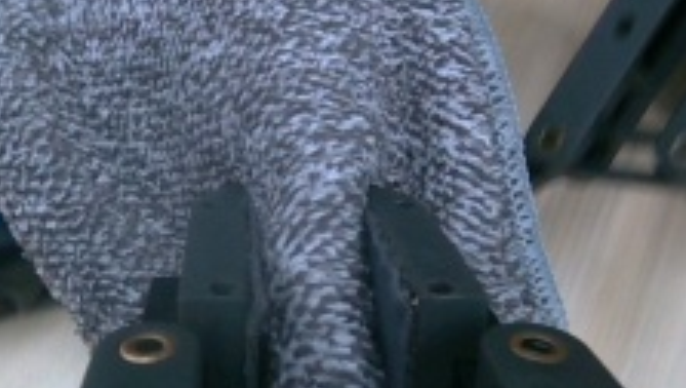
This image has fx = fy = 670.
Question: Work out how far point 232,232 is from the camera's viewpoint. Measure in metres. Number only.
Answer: 0.086

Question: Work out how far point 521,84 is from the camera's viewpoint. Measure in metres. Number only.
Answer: 0.199

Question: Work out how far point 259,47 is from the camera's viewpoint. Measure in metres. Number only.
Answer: 0.110

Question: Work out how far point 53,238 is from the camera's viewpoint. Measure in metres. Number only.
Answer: 0.107

